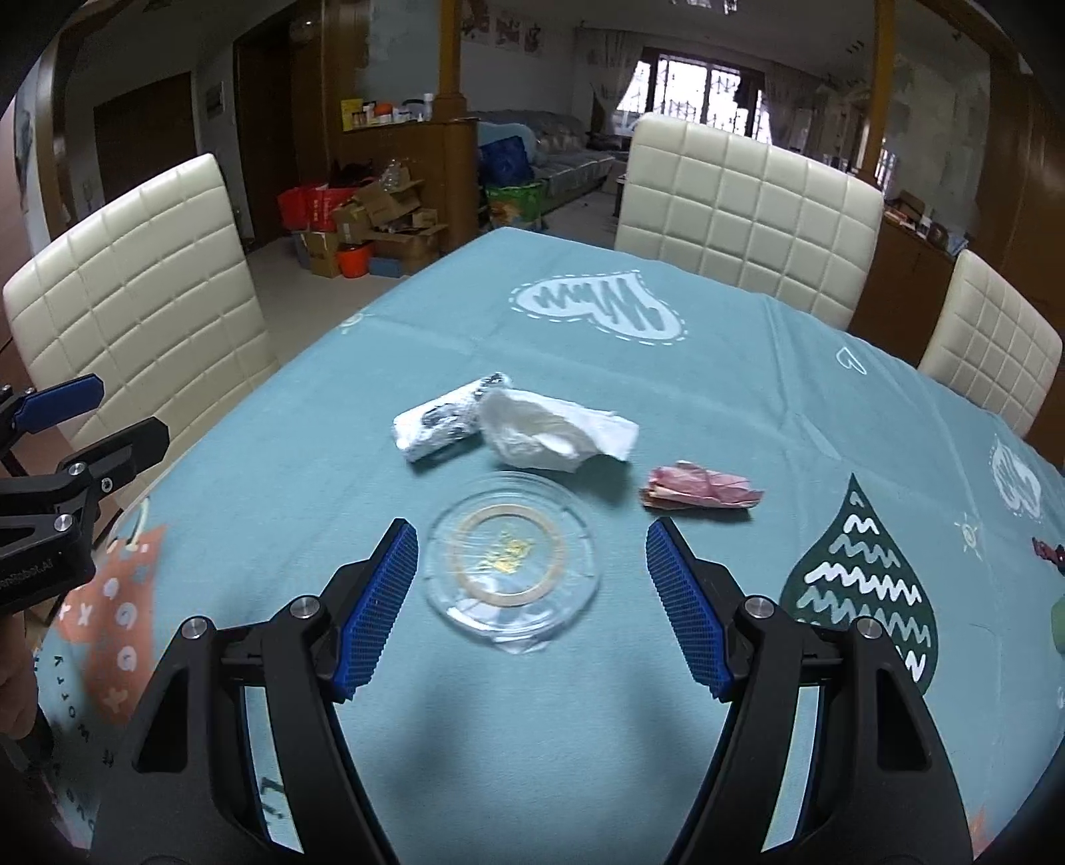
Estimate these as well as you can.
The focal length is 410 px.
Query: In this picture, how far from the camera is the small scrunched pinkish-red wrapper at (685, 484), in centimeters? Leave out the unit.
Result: 20.7
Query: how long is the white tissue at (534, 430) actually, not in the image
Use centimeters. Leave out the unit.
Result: 7.8
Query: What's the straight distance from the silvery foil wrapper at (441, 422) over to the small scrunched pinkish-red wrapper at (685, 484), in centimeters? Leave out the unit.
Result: 13.8
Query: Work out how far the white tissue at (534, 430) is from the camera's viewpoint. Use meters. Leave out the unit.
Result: 0.211
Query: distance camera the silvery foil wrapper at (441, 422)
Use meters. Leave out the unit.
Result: 0.228
